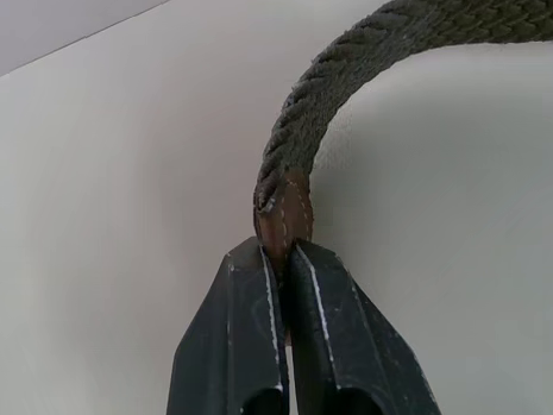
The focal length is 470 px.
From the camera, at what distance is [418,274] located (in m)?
0.112

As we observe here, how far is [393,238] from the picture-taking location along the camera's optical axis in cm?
11.5

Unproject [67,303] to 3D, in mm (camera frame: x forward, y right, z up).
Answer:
(119, -55, -25)

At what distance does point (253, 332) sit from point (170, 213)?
0.217ft

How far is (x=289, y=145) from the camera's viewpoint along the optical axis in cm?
9.6

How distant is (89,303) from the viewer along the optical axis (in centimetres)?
11.8

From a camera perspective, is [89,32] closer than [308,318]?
No

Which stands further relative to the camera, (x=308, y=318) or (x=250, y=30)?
(x=250, y=30)

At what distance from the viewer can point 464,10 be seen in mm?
115

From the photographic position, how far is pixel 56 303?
4.68 inches

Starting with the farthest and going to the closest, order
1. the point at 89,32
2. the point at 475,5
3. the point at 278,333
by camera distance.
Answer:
the point at 89,32
the point at 475,5
the point at 278,333

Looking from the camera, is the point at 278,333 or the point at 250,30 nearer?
the point at 278,333

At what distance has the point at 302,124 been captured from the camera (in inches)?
3.91

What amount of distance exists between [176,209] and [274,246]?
0.046 metres

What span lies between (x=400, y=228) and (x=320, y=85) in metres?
0.040

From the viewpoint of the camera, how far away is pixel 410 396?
0.061m

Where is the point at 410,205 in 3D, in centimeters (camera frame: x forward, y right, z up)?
(11.7, 3.2, 0.0)

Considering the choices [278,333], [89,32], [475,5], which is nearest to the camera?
[278,333]

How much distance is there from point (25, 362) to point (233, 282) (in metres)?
0.076

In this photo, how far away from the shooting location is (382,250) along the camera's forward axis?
114 millimetres

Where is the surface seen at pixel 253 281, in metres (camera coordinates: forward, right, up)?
(0.074, -0.004, -0.012)
